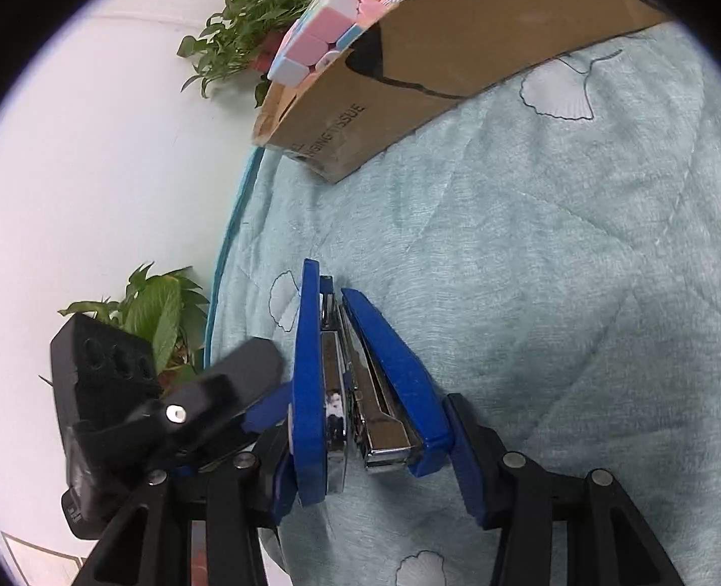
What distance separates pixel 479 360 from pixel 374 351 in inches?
1.61

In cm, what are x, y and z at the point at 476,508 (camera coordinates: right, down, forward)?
(2.9, 5.5, 6.1)

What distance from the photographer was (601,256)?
72 millimetres

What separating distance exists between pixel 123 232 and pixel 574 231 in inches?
33.45

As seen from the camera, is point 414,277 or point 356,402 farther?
point 414,277

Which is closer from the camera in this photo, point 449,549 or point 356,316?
point 449,549

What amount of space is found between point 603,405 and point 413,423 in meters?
0.059

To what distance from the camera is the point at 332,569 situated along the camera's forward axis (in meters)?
0.140

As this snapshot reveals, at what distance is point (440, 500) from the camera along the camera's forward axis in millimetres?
102

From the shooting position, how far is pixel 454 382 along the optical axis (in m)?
0.113

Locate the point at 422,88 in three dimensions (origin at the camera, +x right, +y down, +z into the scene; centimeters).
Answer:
(2.8, -10.1, 12.6)

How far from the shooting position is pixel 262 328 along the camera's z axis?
0.315 metres

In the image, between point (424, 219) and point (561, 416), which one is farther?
point (424, 219)

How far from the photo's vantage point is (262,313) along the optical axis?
0.321m

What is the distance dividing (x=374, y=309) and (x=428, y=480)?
0.270ft

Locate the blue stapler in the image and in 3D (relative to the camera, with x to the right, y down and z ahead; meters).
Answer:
(355, 373), at (-0.002, 0.029, 0.110)

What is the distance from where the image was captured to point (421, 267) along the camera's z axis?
141 mm

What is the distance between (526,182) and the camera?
0.331ft
